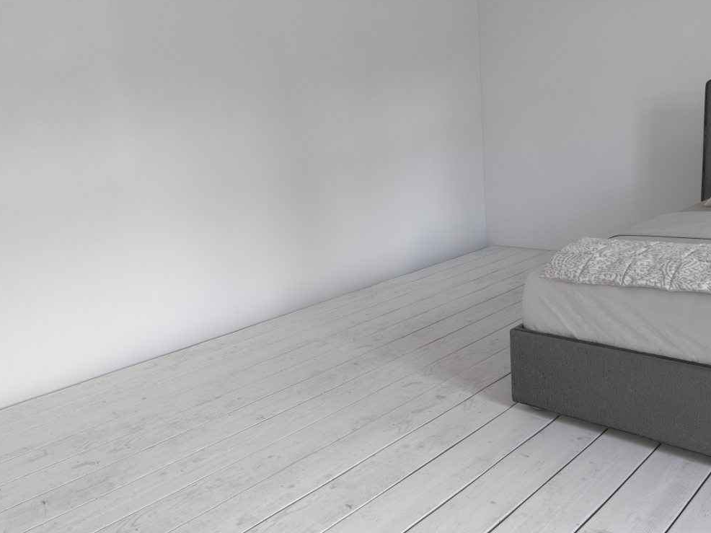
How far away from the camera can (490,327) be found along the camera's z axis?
3.29 meters

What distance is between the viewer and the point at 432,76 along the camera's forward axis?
183 inches

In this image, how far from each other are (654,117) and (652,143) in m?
0.16

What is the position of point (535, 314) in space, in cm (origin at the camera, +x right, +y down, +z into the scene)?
(63, 17, 223)

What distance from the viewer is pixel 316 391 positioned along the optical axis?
2.68 metres

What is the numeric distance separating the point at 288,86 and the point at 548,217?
2.31 meters

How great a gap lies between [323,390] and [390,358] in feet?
1.42

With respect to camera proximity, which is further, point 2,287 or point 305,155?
point 305,155

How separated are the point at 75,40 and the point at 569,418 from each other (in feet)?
8.63

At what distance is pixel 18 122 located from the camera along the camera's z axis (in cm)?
276

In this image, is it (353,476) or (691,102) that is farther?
(691,102)

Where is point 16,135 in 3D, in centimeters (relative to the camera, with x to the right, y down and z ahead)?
(-146, -56, 276)

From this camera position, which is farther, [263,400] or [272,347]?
[272,347]

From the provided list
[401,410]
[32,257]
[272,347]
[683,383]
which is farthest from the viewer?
[272,347]

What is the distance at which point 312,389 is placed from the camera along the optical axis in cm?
270

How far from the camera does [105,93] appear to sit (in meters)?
3.01

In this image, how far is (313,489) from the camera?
1959 millimetres

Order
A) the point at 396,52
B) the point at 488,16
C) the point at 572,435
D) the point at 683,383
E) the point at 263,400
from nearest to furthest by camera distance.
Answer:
the point at 683,383, the point at 572,435, the point at 263,400, the point at 396,52, the point at 488,16

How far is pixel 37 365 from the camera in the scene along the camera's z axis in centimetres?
292

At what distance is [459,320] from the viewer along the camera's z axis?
11.3 feet

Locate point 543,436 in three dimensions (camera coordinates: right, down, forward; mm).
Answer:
(637, 577, 2164)

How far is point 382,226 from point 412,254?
395 mm

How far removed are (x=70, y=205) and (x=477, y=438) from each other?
2076mm
